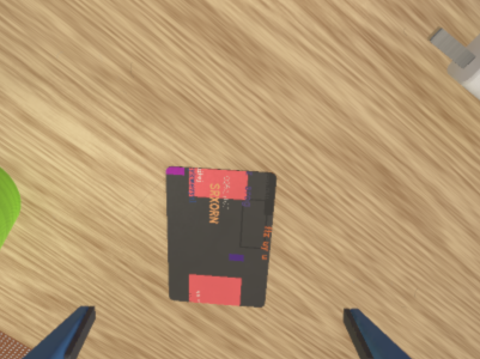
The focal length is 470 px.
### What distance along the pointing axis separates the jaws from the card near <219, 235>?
78 mm.

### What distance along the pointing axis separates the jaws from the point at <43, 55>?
61 mm.

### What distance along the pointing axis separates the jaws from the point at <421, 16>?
44 mm.

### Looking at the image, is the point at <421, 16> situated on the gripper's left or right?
Right.

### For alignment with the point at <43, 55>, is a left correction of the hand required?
Yes.

